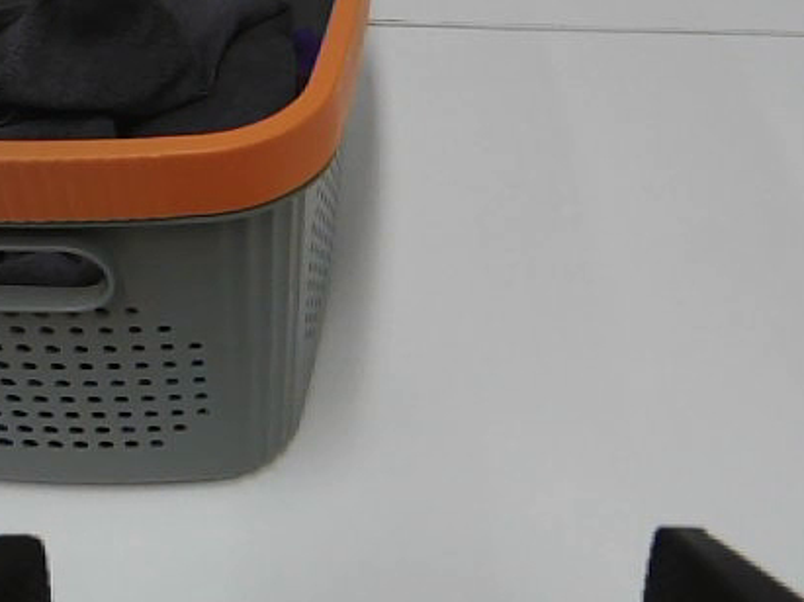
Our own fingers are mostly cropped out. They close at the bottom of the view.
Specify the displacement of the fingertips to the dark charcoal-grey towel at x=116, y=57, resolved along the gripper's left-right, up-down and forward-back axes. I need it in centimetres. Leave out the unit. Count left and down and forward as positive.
(9.9, -3.9, 36.2)
